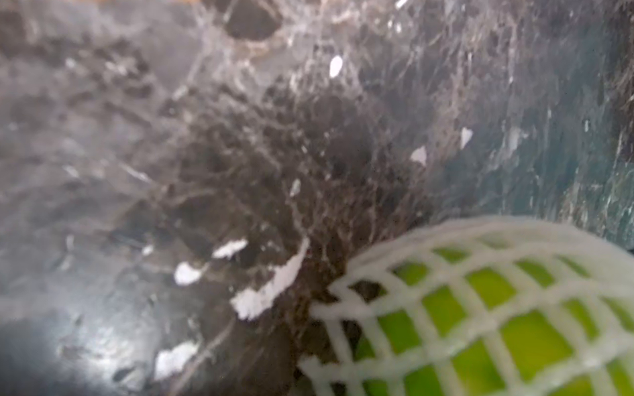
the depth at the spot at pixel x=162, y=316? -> 2.8 in.
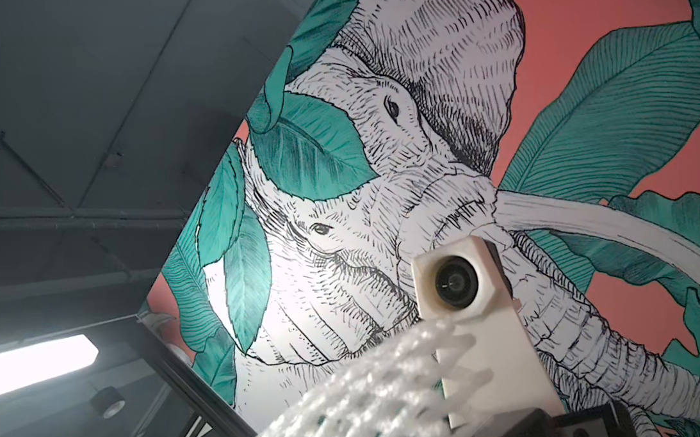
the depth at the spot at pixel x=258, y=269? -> 32.4 in.
